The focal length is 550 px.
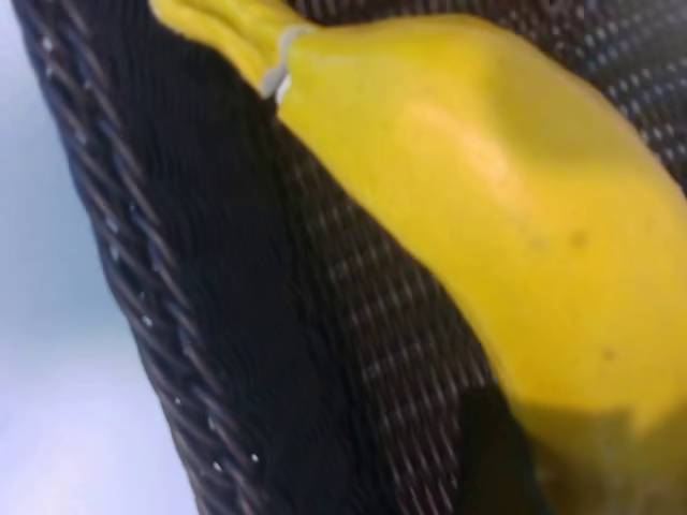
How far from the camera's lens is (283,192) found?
211 mm

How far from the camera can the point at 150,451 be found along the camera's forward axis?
213mm

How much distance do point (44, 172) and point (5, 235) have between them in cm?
2.7

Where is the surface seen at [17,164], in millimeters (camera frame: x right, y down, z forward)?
(-122, -30, 206)

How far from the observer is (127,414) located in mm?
212

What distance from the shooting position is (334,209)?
21.4cm

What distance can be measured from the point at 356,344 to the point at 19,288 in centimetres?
12.8

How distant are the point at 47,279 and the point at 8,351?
0.03 meters

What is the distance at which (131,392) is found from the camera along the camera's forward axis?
8.35 inches

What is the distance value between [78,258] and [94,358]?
39mm

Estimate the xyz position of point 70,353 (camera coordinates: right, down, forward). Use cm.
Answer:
(-10.4, 4.1, 21.0)

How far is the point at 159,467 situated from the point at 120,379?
1.46 inches

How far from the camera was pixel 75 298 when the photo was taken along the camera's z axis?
209mm

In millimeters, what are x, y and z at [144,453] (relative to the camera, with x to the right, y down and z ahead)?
(-78, 80, 215)

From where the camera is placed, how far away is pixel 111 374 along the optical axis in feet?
0.70

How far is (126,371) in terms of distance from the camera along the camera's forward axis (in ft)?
0.69

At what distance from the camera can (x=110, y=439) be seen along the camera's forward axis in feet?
0.70

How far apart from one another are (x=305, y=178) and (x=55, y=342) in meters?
0.11
